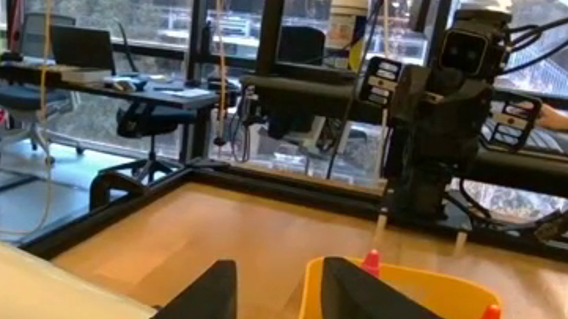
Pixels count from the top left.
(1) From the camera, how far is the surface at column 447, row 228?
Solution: 0.716 m.
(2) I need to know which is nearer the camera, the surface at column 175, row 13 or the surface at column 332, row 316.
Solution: The surface at column 332, row 316.
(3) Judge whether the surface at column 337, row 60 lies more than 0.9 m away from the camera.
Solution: Yes.
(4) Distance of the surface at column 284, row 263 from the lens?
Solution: 0.561 m.
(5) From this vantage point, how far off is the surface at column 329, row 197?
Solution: 0.773 m.
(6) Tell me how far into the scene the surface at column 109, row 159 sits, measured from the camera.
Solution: 3.300 m.
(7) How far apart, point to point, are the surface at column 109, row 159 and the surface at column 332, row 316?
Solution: 3.413 m.
